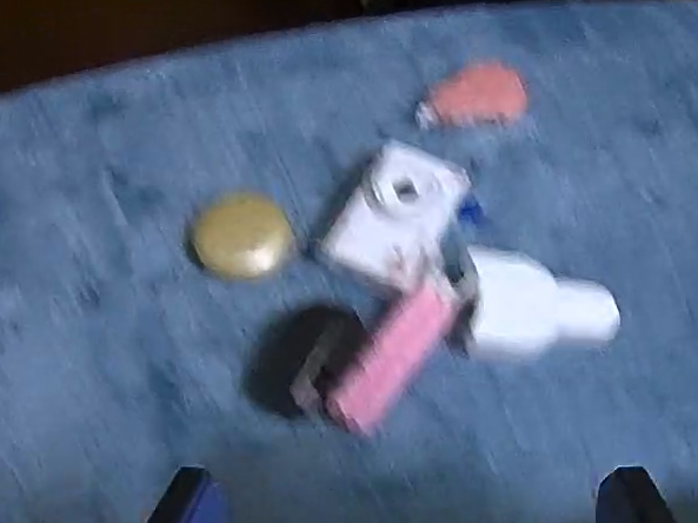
Query: If this photo were flipped top to bottom, would the flat pink rectangular bar appear to the left or right of the round gold disc? Return JSON.
Result: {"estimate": "right"}
Query: If this photo were rotated 90 degrees counterclockwise, would the flat pink rectangular bar be above or below the round gold disc? Return JSON.
Result: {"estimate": "above"}
Query: For a loop over y counting down from height-1 in top-left-origin pixel coordinates, which is reached first, the round gold disc or the flat pink rectangular bar? Return JSON.
Result: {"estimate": "the flat pink rectangular bar"}
